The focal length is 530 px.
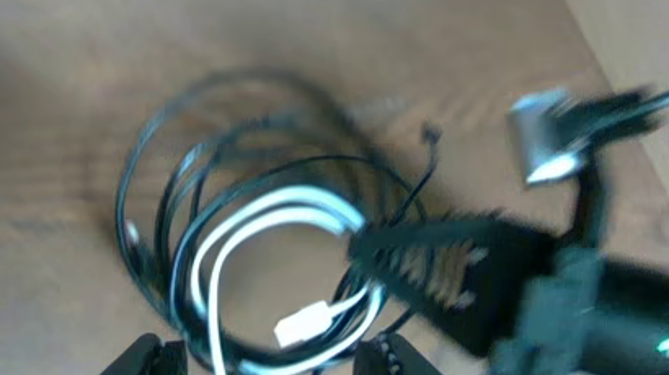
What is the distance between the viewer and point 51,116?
0.350 metres

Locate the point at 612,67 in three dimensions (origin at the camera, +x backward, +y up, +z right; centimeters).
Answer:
(-85.2, 18.3, 42.0)

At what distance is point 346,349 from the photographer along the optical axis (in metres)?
0.294

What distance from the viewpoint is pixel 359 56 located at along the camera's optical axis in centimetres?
55.4

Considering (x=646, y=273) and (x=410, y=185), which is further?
(x=410, y=185)

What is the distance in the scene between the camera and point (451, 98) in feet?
2.024

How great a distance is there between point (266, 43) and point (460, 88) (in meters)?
0.256

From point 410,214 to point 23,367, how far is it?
34.7 centimetres

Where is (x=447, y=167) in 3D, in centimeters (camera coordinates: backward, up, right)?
(-57.5, 2.2, 11.7)

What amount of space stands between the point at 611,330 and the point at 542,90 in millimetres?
566

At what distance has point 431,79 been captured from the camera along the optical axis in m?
0.609

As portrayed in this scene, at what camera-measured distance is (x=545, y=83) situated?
2.454 ft

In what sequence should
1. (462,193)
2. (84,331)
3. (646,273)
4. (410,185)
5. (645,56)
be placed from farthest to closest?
1. (645,56)
2. (462,193)
3. (410,185)
4. (84,331)
5. (646,273)

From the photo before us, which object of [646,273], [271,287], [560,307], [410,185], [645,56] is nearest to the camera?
[560,307]

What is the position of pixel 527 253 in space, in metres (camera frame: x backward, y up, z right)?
(-0.235, -0.028, 0.081)

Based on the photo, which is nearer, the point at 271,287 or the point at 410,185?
the point at 271,287

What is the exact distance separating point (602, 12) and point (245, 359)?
2.639 ft

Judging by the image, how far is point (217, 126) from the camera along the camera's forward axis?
0.427 metres

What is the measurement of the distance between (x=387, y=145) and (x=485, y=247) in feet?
0.986

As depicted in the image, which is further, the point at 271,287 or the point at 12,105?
the point at 271,287

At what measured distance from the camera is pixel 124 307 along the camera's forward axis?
0.339 meters

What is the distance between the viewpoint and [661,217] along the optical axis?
0.800 meters

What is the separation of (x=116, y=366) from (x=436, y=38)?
621 mm
